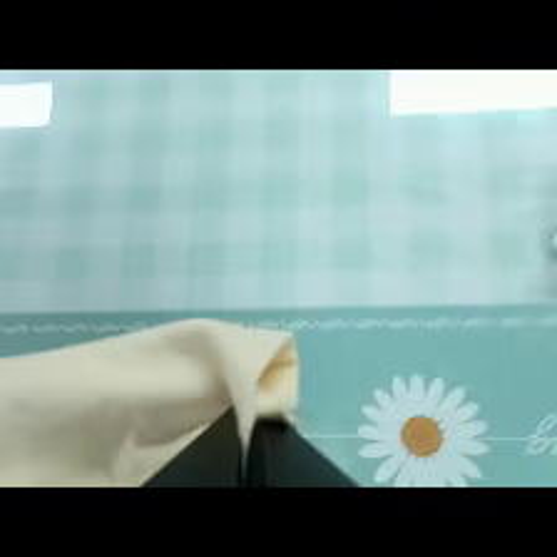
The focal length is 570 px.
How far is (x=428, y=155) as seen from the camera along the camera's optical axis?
25.30 inches

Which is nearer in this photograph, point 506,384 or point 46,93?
point 506,384

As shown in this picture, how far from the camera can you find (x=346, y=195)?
641 millimetres

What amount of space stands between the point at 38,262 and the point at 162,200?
0.533 feet

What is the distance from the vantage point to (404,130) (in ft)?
2.153

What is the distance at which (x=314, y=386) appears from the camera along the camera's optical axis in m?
0.579

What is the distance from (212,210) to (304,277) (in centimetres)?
13.6

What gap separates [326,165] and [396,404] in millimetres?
282

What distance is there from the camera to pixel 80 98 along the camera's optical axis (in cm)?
72.5

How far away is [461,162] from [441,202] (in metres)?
0.054

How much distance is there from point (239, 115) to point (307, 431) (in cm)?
38.3

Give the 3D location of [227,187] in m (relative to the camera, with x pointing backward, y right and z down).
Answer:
(-0.664, -0.016, -0.143)

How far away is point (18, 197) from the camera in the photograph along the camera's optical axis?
27.47 inches

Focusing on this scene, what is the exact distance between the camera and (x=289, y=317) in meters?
0.605

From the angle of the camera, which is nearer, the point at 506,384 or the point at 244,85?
the point at 506,384

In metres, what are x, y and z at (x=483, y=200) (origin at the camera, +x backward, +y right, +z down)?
(-0.618, 0.262, -0.120)

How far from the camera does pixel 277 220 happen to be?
0.643 m

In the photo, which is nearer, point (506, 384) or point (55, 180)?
point (506, 384)

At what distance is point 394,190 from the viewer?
635 millimetres

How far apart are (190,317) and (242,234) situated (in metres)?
0.111

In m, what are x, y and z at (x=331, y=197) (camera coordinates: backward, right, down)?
(-0.643, 0.102, -0.127)
